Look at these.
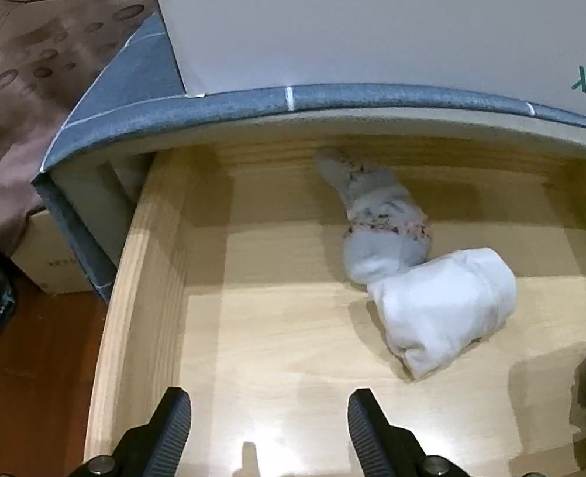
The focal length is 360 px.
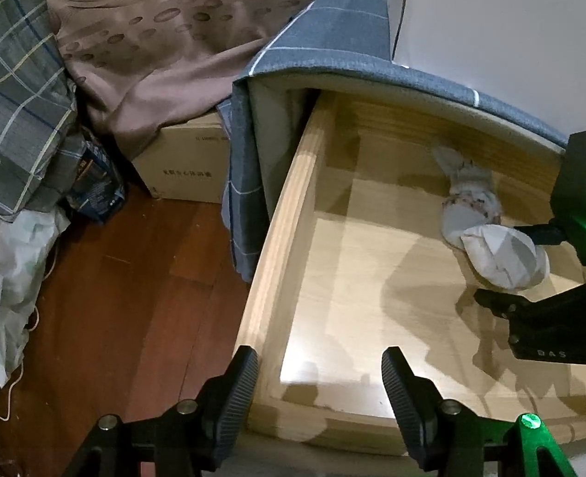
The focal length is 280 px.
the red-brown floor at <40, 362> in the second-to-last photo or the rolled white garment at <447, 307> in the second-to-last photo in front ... The rolled white garment
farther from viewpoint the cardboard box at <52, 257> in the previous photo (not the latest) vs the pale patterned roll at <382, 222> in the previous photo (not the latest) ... The cardboard box
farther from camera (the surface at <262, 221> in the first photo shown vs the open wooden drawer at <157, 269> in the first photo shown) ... The surface at <262, 221> in the first photo shown
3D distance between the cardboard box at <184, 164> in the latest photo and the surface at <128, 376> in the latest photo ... 45.1 cm
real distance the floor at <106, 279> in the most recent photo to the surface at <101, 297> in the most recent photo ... 4.4 cm
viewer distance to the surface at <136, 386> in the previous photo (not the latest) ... 16.2 cm
